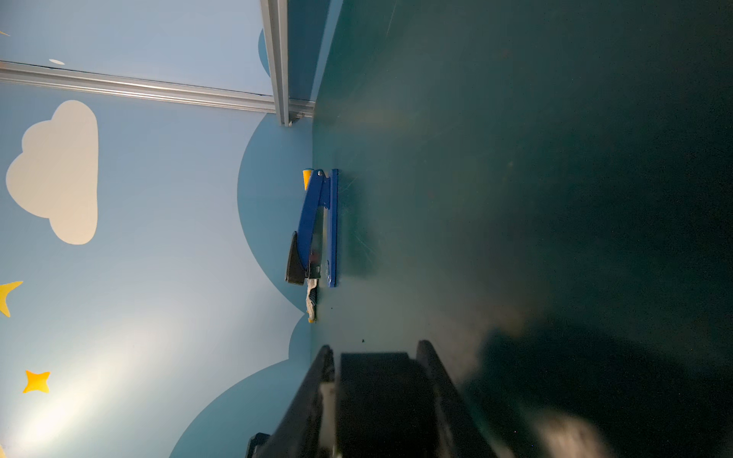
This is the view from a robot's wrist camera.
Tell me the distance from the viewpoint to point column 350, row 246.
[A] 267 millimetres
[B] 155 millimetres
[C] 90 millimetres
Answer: A
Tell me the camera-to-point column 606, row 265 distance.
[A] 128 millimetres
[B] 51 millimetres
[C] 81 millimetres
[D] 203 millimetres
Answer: B
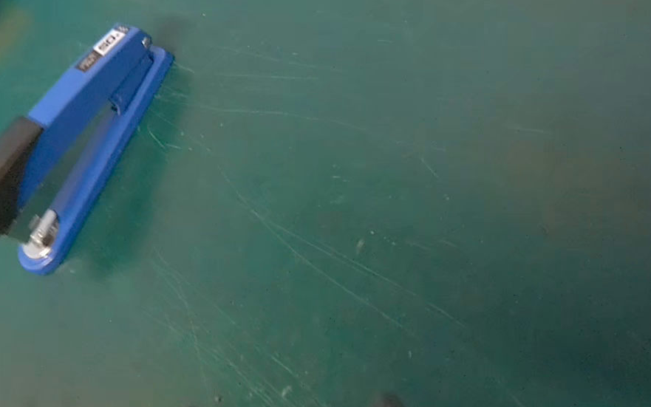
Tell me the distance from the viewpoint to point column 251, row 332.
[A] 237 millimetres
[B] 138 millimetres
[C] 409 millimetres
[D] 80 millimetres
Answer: A
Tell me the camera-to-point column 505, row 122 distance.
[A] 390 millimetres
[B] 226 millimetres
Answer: B
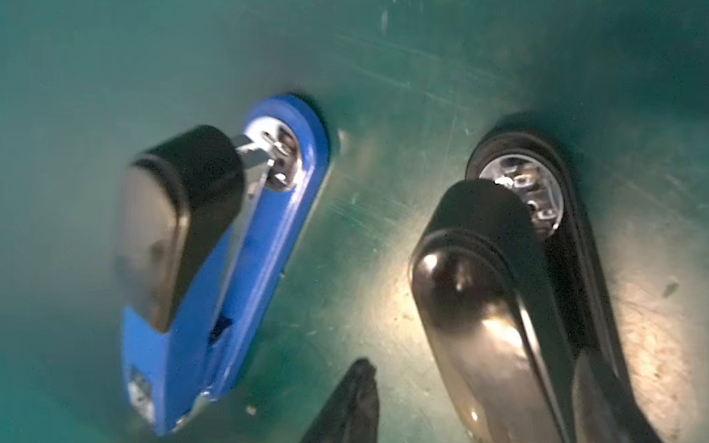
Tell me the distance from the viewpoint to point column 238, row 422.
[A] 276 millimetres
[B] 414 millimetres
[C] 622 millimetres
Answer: A
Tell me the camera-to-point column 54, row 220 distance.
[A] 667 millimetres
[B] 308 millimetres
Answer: B
